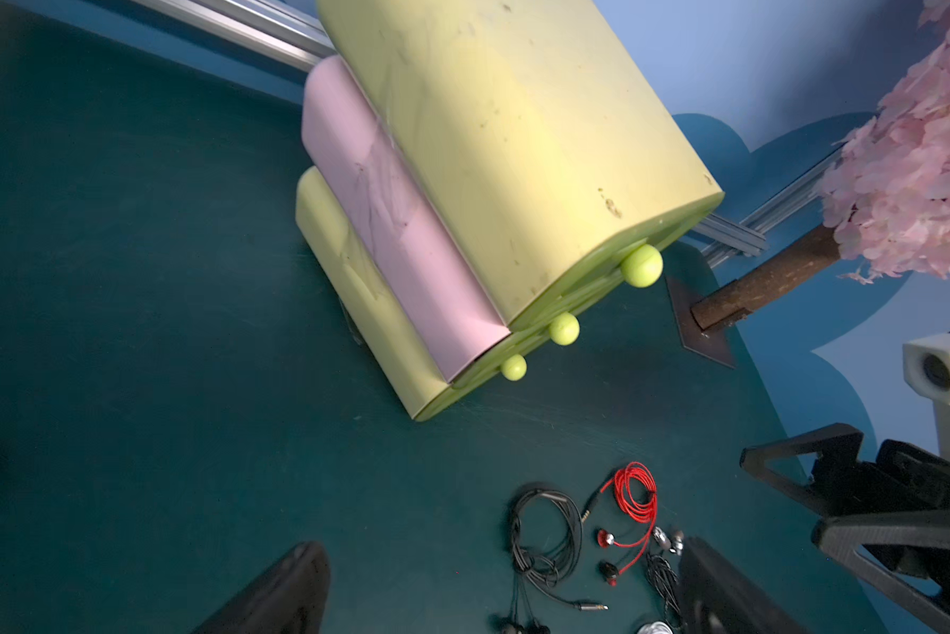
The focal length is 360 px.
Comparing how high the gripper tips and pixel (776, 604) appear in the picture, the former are higher.
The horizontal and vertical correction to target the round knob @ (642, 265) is 82 mm right and 27 mm up.
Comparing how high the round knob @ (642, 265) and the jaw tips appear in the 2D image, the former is higher.
